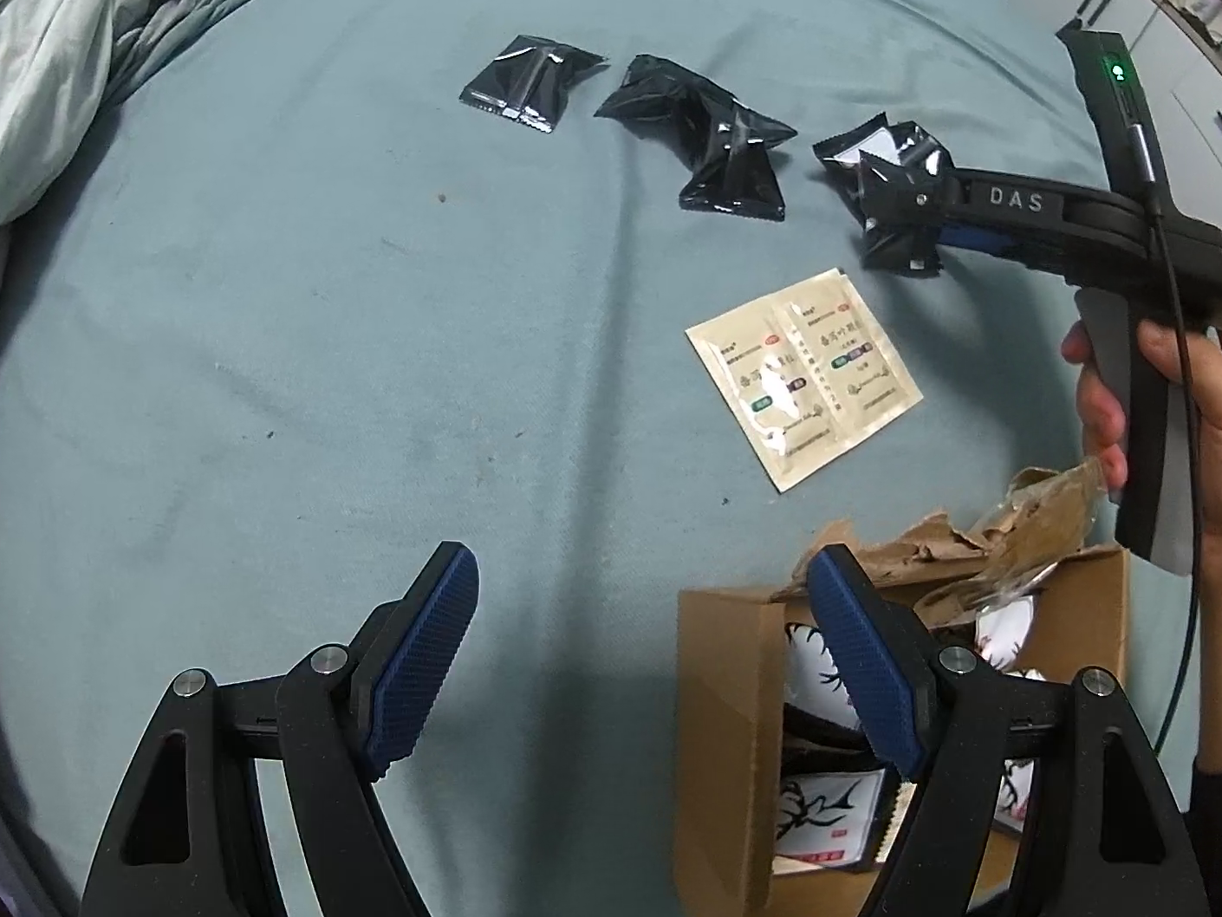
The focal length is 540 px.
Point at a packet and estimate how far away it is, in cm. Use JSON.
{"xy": [802, 365], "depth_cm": 22.7}
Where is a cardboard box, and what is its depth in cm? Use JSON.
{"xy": [730, 631], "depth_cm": 13.4}
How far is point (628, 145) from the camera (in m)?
0.25
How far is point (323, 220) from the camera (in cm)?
21.4
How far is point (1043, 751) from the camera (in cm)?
5.6
